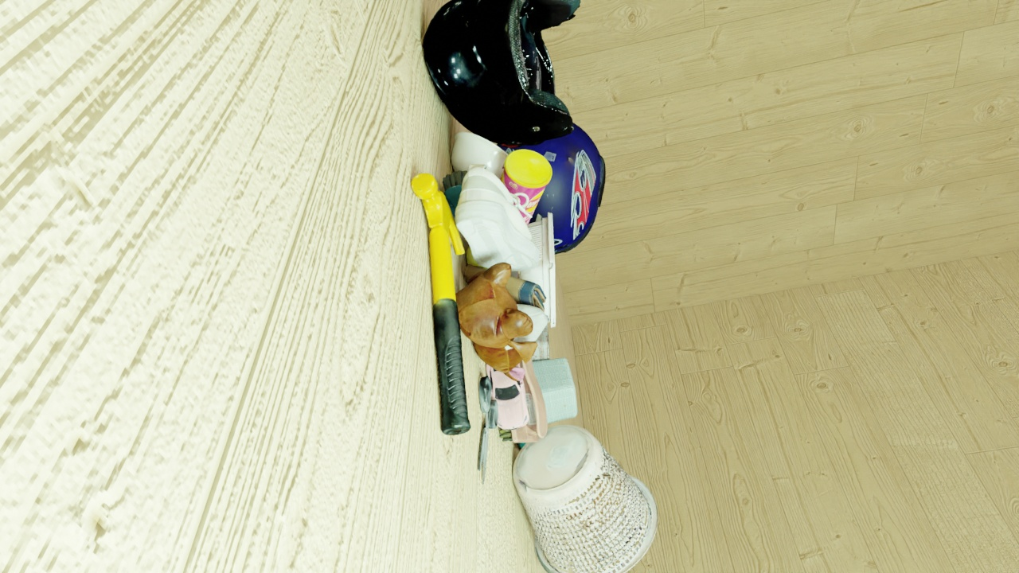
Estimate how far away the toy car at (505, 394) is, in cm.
111.2
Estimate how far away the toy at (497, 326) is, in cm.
102.5
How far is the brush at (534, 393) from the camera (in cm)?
115.2
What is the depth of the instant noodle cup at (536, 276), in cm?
123.2
